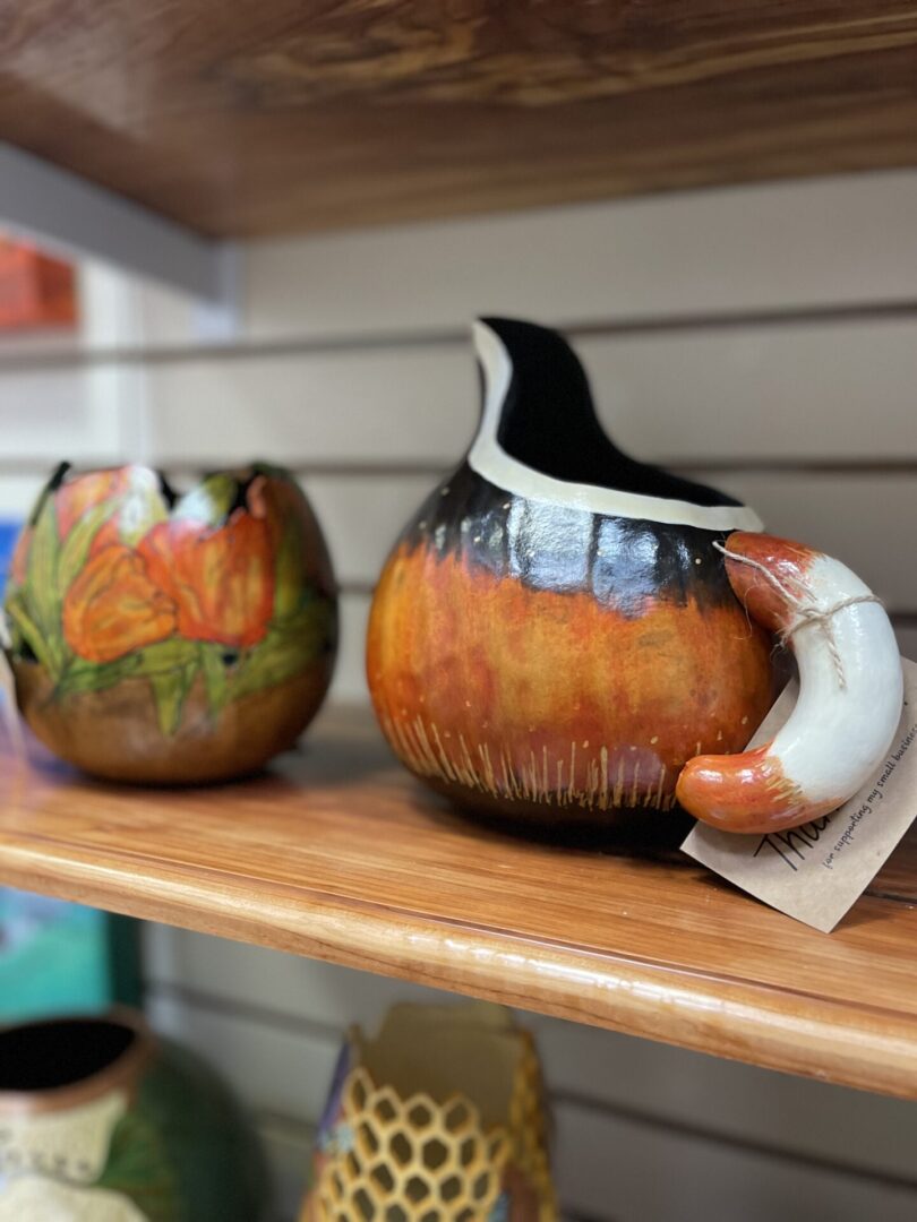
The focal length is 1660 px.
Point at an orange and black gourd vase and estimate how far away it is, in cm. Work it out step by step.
Position in the image: (562, 612)
Opposite edges: (521, 323), (591, 822)
Apparent span = √((591 - 521)² + (822 - 323)²) = 504 px
Physical span ≈ 20.2 cm
Distance from the camera = focal length · physical span / apparent span = 1660 · 20.2 / 504 = 66.5 cm
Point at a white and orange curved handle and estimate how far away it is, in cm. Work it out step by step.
Position in the image: (825, 698)
Opposite edges: (777, 829), (828, 556)
Apparent span = √((828 - 777)² + (829 - 556)²) = 278 px
Physical span ≈ 10.4 cm
Distance from the camera = focal length · physical span / apparent span = 1660 · 10.4 / 278 = 62.1 cm
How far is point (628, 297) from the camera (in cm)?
93.7
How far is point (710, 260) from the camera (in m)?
0.912
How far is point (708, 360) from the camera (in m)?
0.913
